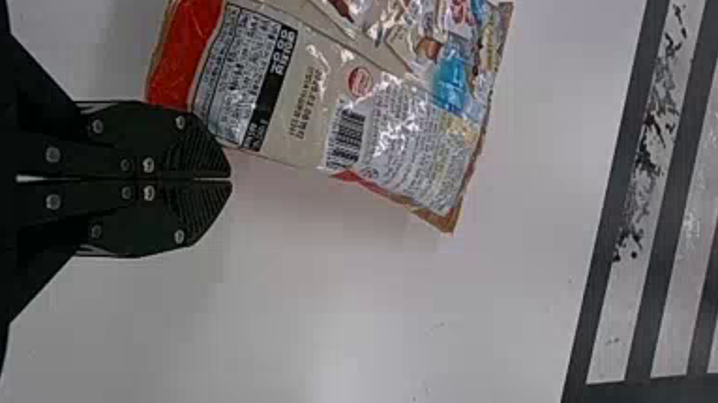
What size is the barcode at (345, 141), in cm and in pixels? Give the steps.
True size ~ 3.1 cm
Edge pixels: (340, 169), (352, 110)
Apparent size = sqrt((352 - 340)**2 + (169 - 110)**2) = 60 px
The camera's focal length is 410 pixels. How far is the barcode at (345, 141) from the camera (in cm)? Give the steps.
Distance from the camera = focal length * true size / apparent size = 410 * 3.1 / 60 = 21.2 cm
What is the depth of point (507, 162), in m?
0.360
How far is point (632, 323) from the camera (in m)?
2.190
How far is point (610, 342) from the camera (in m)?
2.071
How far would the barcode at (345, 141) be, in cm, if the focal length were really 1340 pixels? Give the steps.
Distance from the camera = focal length * true size / apparent size = 1340 * 3.1 / 60 = 69.2 cm
